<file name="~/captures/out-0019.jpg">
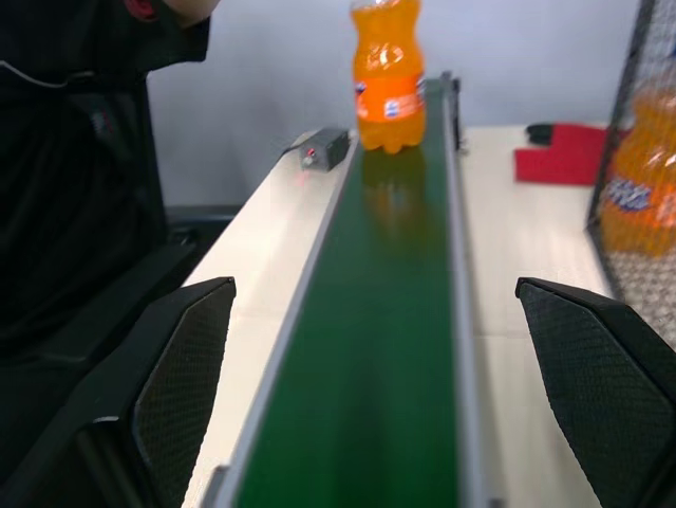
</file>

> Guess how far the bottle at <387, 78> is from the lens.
36.1 centimetres.
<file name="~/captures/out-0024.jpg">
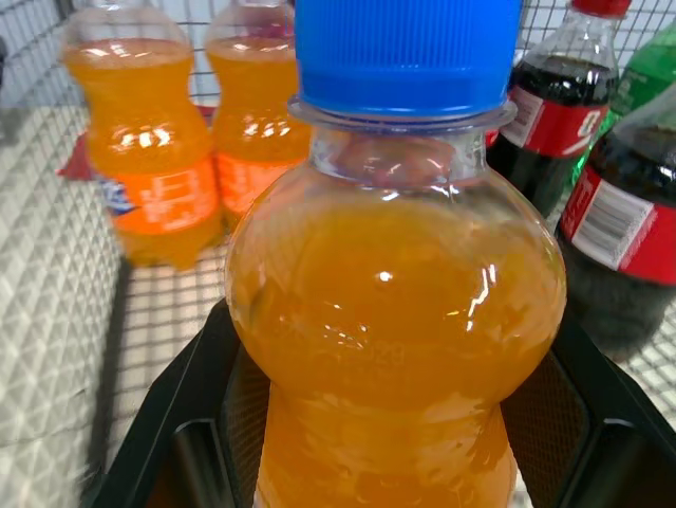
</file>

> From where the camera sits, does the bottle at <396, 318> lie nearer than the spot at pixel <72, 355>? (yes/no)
Yes.
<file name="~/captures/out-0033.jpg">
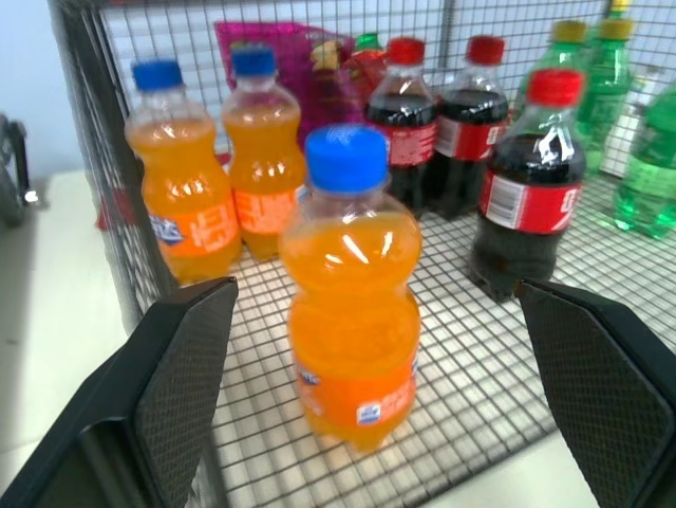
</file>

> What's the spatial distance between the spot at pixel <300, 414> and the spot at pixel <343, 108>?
30.2 centimetres.
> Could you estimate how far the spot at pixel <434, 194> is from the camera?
39.3 centimetres.
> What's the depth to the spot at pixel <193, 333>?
7.5 centimetres.
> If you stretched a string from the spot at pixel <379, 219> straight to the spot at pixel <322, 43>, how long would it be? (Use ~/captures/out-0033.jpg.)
32.2 centimetres.
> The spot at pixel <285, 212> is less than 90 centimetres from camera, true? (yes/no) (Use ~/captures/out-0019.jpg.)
Yes.
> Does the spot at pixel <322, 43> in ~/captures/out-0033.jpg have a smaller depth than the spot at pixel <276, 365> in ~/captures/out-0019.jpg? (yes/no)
No.
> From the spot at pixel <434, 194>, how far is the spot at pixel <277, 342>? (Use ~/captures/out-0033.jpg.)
20.5 centimetres.
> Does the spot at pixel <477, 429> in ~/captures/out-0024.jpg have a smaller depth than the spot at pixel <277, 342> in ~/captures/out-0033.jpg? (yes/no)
Yes.
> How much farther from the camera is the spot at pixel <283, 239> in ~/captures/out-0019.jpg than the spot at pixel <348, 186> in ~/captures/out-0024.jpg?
37.0 centimetres.
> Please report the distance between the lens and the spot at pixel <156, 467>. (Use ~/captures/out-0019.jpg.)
6.1 centimetres.
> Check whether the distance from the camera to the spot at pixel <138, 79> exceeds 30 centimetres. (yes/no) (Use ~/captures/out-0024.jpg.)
No.
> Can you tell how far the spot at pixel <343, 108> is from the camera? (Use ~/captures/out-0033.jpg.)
42.3 centimetres.
